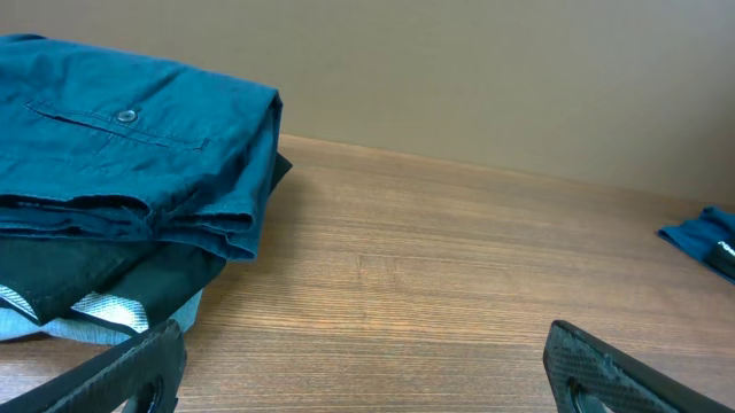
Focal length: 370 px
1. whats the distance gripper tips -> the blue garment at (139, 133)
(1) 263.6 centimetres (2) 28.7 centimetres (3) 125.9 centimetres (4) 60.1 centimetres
(2)
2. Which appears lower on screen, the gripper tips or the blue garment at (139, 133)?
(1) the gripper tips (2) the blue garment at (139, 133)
(1)
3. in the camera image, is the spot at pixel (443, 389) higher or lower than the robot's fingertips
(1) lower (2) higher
(1)
